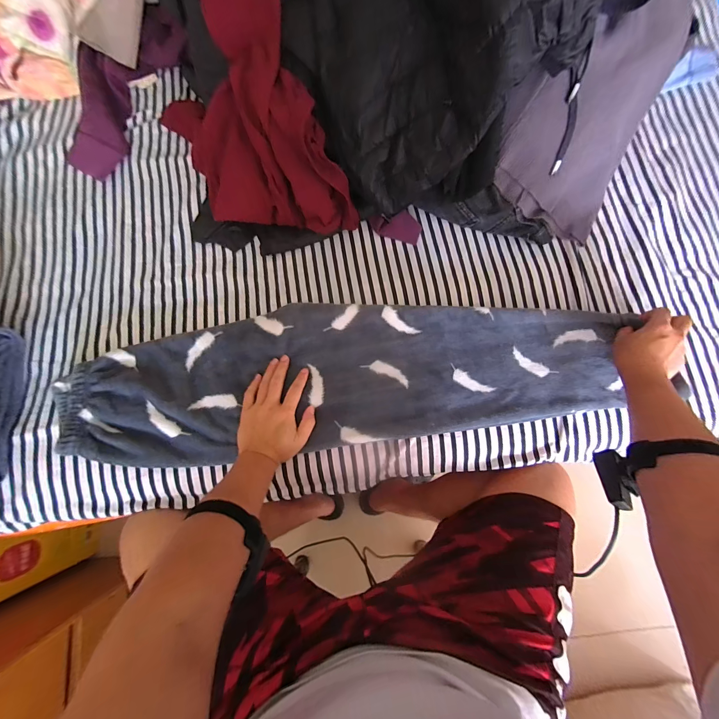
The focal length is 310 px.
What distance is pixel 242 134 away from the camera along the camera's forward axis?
502 mm

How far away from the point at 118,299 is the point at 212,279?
0.175 meters

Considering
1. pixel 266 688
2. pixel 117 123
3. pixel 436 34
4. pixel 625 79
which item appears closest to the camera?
pixel 266 688

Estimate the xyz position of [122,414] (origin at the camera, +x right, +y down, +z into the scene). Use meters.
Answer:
(-0.364, 0.085, 0.473)

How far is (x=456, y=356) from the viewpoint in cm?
51.6

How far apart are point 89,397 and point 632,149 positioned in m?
1.085

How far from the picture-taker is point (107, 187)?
638 millimetres

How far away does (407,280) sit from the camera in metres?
0.572

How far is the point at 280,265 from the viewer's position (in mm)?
594

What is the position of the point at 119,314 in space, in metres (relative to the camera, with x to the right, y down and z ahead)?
(-0.444, -0.083, 0.569)

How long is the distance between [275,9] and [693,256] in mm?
811

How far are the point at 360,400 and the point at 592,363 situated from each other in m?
0.393

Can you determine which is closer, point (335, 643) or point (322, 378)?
point (335, 643)

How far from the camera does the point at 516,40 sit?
33.3 cm

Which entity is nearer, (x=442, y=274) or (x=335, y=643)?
(x=335, y=643)

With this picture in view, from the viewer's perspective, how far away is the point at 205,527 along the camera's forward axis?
0.302m

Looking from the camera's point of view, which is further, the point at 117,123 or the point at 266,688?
the point at 117,123

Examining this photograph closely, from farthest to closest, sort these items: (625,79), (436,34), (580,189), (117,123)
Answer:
(117,123), (580,189), (625,79), (436,34)

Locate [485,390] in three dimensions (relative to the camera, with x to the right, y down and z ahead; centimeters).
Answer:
(20.5, 5.0, 50.0)

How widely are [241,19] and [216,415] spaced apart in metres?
0.592

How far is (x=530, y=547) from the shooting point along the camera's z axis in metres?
0.446

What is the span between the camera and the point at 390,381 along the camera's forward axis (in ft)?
1.670

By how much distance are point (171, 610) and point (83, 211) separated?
75.2cm
